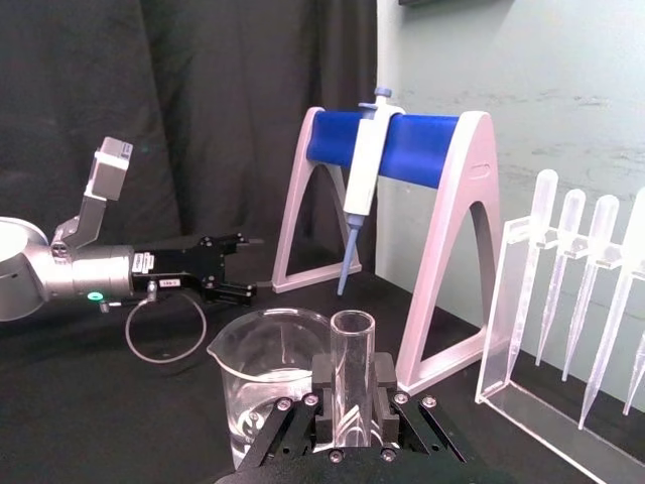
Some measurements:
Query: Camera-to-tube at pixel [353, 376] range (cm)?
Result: 14.0 cm
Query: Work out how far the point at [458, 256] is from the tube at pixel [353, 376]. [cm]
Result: 82.6 cm
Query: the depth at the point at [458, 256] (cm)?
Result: 90.9 cm
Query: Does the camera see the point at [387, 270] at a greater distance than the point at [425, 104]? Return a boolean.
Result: true
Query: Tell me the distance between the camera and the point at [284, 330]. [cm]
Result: 33.8 cm
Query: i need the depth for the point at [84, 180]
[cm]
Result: 74.7 cm
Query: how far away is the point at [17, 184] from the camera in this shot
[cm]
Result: 69.6 cm
